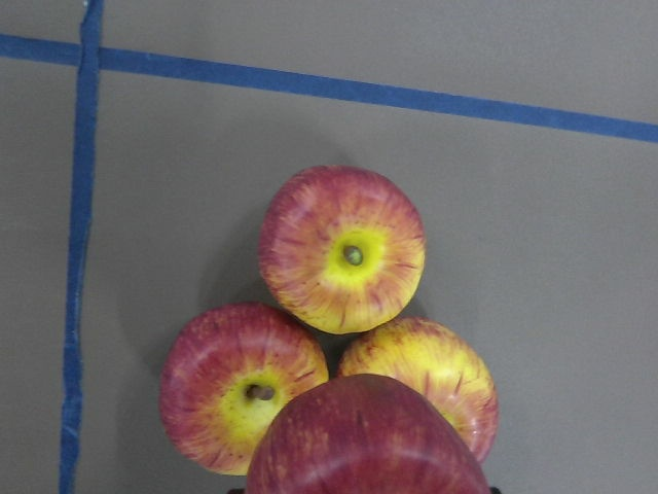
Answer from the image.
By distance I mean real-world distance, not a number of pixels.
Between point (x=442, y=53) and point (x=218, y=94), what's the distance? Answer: 11.2 centimeters
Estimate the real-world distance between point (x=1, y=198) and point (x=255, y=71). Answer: 12.9 centimeters
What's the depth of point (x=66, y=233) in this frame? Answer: 22.2 centimeters
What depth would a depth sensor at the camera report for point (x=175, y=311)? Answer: 23.3 centimeters
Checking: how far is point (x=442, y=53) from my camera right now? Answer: 23.8 centimeters
